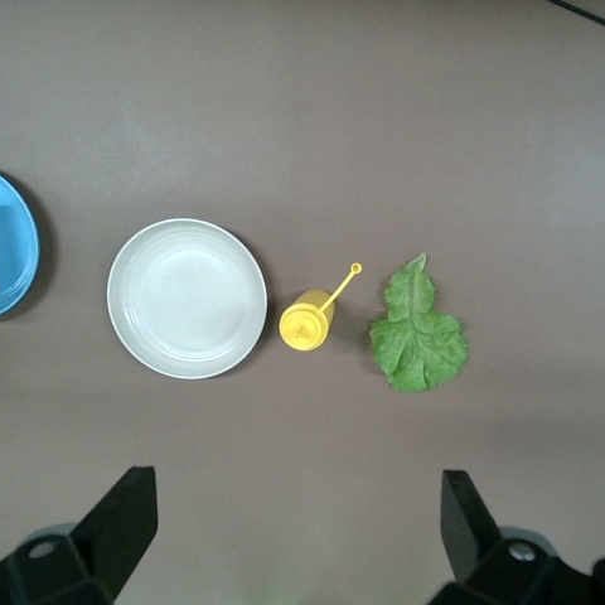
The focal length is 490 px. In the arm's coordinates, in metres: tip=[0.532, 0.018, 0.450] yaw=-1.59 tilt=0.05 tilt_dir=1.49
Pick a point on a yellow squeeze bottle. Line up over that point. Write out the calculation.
Yellow squeeze bottle: pixel (305, 320)
Going straight down, the gripper lands at: (342, 311)
Error right in the picture ≈ -0.029 m
Error up in the picture ≈ 0.011 m
Picture right, in the arm's axes = (cos(yaw), sin(yaw)) = (cos(-1.59), sin(-1.59)) = (-0.019, -1.000)
Picture up, in the arm's axes = (-sin(yaw), cos(yaw)) = (1.000, -0.019)
Move = error right · picture right + error up · picture up = -0.029 · (-0.019, -1.000) + 0.011 · (1.000, -0.019) = (0.012, 0.029) m
Goal = tip + move = (0.532, 0.018) + (0.012, 0.029) = (0.544, 0.047) m
Length of the move = √(0.012² + 0.029²) = 0.031 m
Lined up to begin with (within 0.02 m)? 0.031 ≥ 0.02, so no
